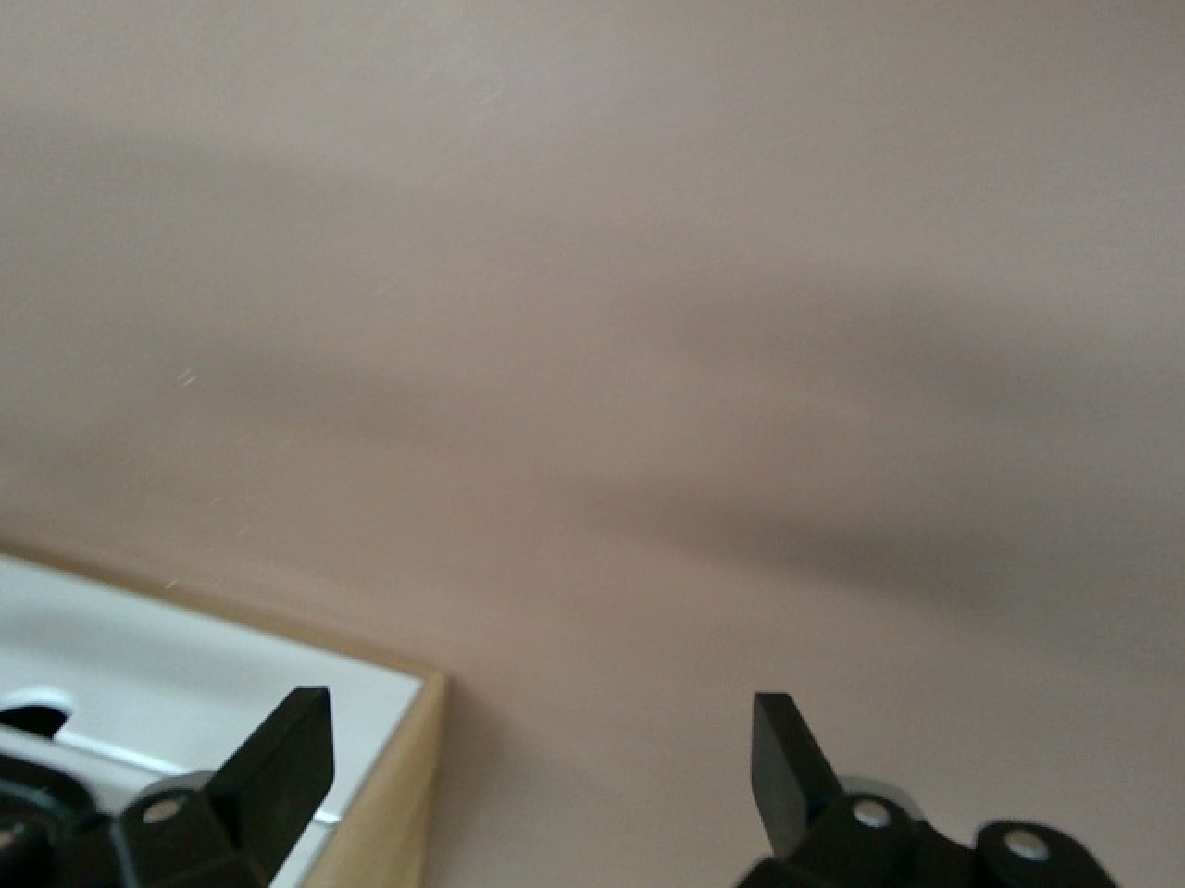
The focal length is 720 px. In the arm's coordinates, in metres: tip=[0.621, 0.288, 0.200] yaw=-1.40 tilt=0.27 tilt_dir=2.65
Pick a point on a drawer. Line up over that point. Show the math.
Drawer: at (167, 694)
Spot straight below the gripper: (640, 440)
Error right in the image ~ -0.229 m
Error up in the image ~ -0.124 m
Image right, in the arm's axes = (cos(yaw), sin(yaw)) = (cos(-1.40), sin(-1.40)) = (0.170, -0.985)
Image up, in the arm's axes = (-sin(yaw), cos(yaw)) = (0.985, 0.170)
Move = error right * image right + error up * image up = -0.229 * (0.170, -0.985) + (-0.124) * (0.985, 0.170) = (-0.161, 0.204) m
Goal = tip + move = (0.621, 0.288) + (-0.161, 0.204) = (0.460, 0.492) m
Distance to move = sqrt((-0.161)**2 + 0.204**2) = 0.260 m
Lined up already (within 0.02 m)? 0.260 >= 0.02, so no
